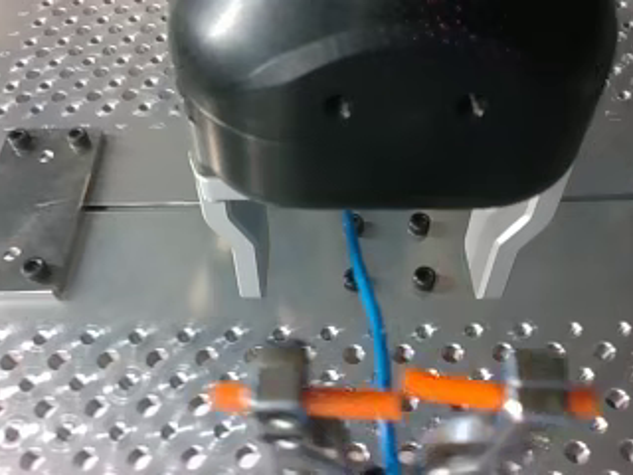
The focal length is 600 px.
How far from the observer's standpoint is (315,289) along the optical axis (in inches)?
10.31

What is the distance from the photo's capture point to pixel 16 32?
0.379 m

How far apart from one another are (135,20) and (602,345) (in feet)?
1.057

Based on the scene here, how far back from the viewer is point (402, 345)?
24.5 centimetres

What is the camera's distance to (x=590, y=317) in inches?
9.79

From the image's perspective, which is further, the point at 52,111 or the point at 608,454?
the point at 52,111

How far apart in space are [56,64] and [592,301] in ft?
1.050

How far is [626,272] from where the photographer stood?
0.856 feet

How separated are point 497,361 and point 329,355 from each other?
0.222 feet

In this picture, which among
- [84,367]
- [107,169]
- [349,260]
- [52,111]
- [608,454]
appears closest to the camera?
[608,454]

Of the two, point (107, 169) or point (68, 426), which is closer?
point (68, 426)

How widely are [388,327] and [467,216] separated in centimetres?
7.0

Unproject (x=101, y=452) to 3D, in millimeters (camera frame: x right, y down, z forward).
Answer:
(-80, 81, 225)

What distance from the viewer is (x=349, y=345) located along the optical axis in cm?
24.6

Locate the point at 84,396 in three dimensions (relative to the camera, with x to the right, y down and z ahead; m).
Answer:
(-0.092, 0.063, 0.238)

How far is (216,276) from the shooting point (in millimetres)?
268

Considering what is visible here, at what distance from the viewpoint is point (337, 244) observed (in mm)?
276

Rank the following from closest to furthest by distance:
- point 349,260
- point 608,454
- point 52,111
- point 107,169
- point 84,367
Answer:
point 608,454
point 84,367
point 349,260
point 107,169
point 52,111

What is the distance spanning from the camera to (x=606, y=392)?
23.0cm

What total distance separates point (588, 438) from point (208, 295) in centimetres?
16.1

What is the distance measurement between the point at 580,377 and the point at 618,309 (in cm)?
3.8

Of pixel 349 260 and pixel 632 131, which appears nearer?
pixel 349 260

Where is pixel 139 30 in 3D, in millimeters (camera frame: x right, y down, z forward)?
(-109, -127, 377)
